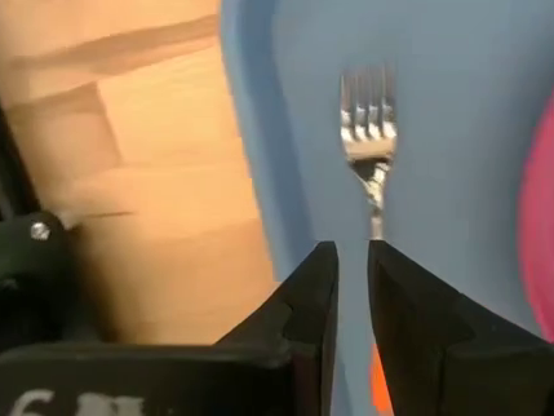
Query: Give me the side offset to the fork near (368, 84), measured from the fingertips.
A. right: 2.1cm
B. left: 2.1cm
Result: A. right: 2.1cm
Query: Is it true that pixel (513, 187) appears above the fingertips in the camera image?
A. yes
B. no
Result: A. yes
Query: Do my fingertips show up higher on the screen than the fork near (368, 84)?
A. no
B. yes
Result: A. no
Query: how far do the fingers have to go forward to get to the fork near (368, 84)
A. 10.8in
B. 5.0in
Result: B. 5.0in
